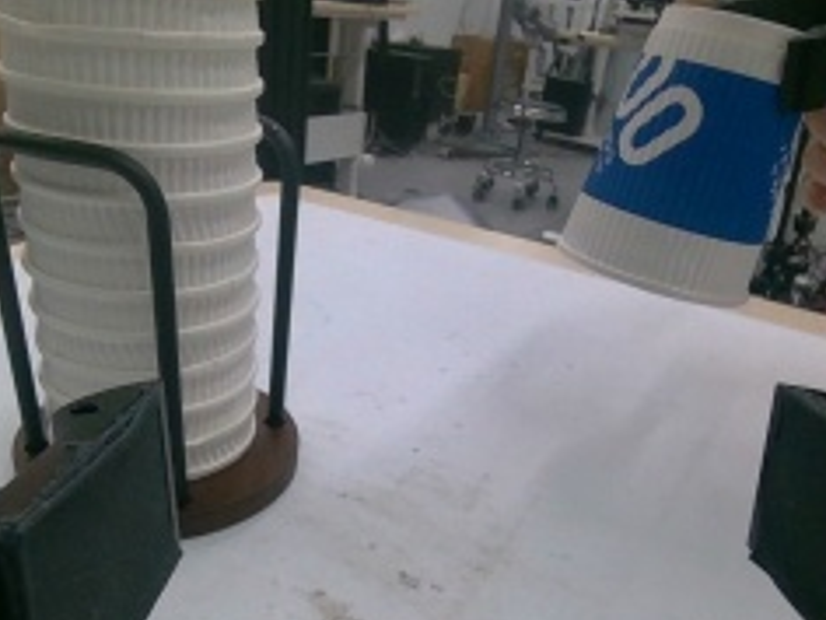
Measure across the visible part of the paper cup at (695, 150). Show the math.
Physical size ≈ 6.2 cm
Edge pixels: (615, 121), (783, 182)
Size in pixels = √((783 - 615)² + (182 - 121)²) = 179 px
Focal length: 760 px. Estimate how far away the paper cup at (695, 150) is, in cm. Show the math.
Distance from the camera = focal length × physical size / size in pixels = 760 × 6.2 / 179 = 26.3 cm
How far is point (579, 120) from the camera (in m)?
4.155
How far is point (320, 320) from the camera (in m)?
0.441
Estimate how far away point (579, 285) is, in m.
0.551
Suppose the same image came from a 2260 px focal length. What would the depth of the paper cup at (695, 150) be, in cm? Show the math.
Distance from the camera = focal length × physical size / size in pixels = 2260 × 6.2 / 179 = 78.3 cm
